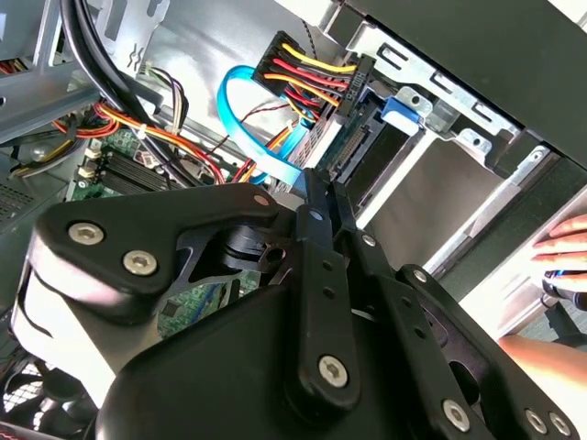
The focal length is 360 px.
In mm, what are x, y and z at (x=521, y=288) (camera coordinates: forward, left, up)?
(404, -257, -79)

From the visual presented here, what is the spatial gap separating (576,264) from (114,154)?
17.11 inches

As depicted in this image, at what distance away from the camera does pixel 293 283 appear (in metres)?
0.089

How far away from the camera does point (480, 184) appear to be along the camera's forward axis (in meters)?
0.185

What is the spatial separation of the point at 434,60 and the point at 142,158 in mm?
256

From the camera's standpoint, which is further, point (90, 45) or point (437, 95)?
point (90, 45)

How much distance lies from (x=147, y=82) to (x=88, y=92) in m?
0.050

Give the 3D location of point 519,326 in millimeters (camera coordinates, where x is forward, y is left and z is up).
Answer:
(435, -274, -132)

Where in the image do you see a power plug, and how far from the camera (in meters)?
(354, 88), 0.134 meters

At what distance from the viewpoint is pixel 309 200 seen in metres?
0.134

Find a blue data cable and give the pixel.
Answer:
(249,138)

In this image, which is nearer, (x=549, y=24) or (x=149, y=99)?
(x=549, y=24)

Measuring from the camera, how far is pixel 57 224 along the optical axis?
0.071 metres

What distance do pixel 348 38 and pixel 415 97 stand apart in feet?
0.131

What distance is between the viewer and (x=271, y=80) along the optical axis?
15.8cm

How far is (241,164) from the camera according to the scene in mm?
336

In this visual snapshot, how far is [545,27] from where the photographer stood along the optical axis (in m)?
0.127

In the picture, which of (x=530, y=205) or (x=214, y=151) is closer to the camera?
(x=530, y=205)

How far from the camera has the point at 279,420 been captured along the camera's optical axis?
0.059 metres
